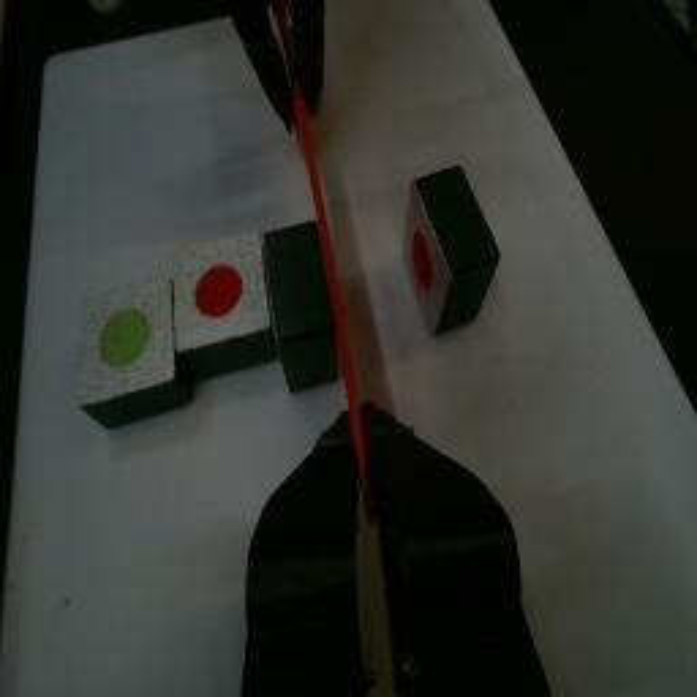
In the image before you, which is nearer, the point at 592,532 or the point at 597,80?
the point at 592,532

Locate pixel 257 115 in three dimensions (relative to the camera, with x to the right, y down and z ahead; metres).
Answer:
(-0.048, -0.095, 0.220)

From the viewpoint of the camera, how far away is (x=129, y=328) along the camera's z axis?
6.11 inches

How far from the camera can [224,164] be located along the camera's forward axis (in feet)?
0.686

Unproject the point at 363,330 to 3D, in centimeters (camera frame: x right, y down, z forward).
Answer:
(0.6, -0.8, 17.7)

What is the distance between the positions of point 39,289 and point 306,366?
131 mm

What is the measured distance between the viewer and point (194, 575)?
0.480ft

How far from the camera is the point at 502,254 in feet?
0.621

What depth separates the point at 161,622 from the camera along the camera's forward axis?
5.57 inches

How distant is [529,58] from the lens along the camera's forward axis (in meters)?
0.234

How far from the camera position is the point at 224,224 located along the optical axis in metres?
0.196

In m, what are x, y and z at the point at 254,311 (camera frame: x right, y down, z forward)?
(-0.035, -0.012, 0.156)

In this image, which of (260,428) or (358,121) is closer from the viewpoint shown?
(260,428)

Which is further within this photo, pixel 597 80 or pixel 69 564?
pixel 597 80

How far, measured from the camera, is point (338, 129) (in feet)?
0.710

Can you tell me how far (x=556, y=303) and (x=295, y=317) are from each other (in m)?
0.116

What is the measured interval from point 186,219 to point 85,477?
0.095 meters

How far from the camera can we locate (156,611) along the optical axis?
0.468 feet

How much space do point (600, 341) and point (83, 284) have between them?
0.226 metres

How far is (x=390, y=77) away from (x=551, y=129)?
0.087 meters
